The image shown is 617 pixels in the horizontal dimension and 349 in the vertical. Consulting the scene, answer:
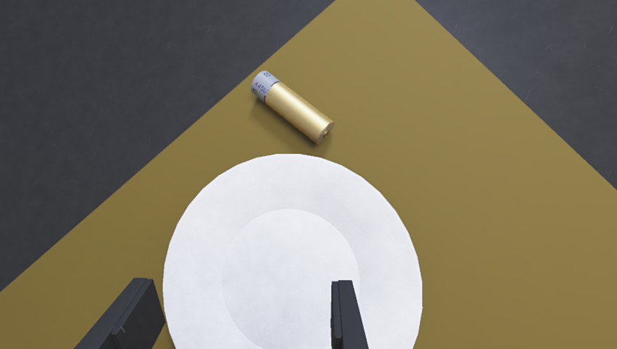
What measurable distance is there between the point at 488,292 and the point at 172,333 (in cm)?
22.9

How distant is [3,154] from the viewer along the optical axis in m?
1.328

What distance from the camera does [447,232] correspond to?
22.6 cm

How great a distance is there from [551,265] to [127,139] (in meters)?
1.352

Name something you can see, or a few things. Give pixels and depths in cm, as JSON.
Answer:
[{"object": "battery", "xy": [292, 107], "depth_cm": 23.6}, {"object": "plate", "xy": [287, 259], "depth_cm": 24.0}]

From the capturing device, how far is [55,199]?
1.254 metres

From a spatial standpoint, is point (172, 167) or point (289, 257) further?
point (172, 167)

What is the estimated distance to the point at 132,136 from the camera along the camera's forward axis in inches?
48.25

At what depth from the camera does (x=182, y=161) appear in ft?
0.888

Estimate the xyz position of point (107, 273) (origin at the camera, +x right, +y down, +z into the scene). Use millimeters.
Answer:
(-173, 85, 271)

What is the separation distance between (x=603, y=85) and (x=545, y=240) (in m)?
1.085

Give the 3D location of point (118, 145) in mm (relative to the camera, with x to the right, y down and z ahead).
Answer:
(-743, -116, 1232)

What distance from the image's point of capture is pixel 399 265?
21.5 centimetres

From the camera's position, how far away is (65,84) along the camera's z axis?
1314 millimetres

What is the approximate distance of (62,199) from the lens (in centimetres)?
124.8

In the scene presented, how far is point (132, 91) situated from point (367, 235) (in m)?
1.322

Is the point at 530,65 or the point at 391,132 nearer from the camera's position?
the point at 391,132

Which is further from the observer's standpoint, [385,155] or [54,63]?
[54,63]
